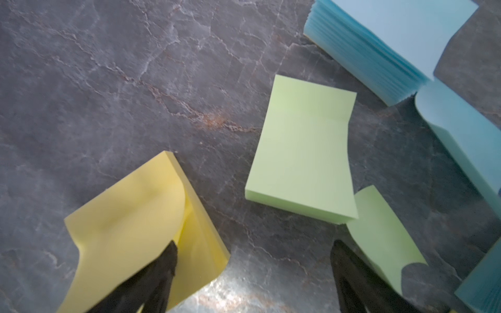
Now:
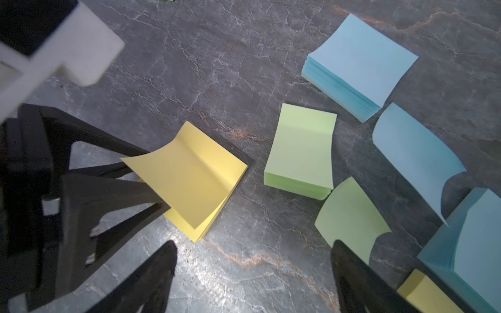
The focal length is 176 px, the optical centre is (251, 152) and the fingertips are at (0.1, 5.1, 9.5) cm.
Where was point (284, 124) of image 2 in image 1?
[278, 109]
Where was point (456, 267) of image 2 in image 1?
out of view
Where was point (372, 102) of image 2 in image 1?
[416, 72]
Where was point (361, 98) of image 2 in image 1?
[397, 67]
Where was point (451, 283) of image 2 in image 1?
out of view
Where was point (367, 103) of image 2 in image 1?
[406, 74]
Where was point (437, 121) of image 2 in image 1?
[492, 104]
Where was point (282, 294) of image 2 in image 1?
out of view
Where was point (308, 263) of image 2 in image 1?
[308, 304]
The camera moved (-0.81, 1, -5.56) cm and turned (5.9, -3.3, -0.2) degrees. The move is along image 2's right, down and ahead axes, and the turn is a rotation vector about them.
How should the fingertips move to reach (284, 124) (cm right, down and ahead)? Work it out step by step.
Match in image 1: (278, 109)
Lens distortion: small
Without the rotation = (278, 109) rotated by (-5.9, 3.3, 0.2) degrees = (288, 128)
Shift in x = 288 - 284 = 4 px, too small to triangulate
Estimated depth ~ 16.9 cm
Right of the camera ~ 3.2 cm
Down from the camera ~ -2.5 cm
Offset = (right, down, depth) - fingertips = (3.2, -2.5, 16.9) - (0.1, 5.1, 9.5) = (3.1, -7.6, 7.4) cm
Between the fingers? no
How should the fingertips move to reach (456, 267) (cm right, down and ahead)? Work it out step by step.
Match in image 1: out of view, so can't triangulate
Estimated depth ~ 12.1 cm
Right of the camera ~ 14.1 cm
Down from the camera ~ 7.5 cm
Offset = (right, down, depth) - fingertips = (14.1, 7.5, 12.1) - (0.1, 5.1, 9.5) = (14.0, 2.4, 2.6) cm
Between the fingers? no
